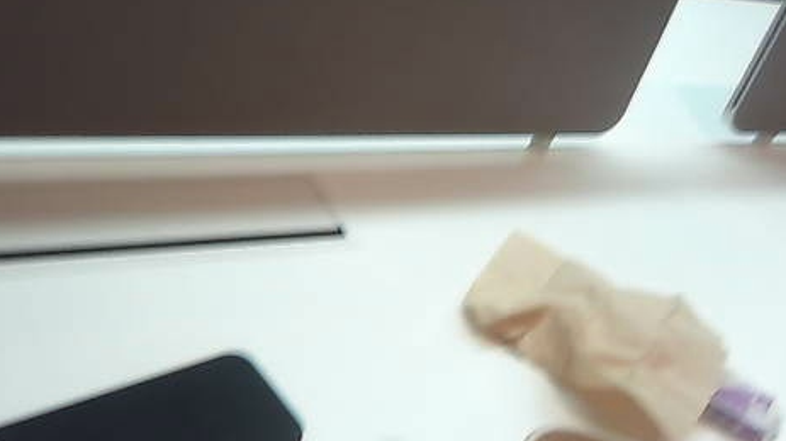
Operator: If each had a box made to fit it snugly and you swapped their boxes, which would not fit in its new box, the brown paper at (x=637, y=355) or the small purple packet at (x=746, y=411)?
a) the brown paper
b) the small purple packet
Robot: a) the brown paper
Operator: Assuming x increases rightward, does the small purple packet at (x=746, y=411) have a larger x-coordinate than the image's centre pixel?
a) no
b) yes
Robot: b) yes
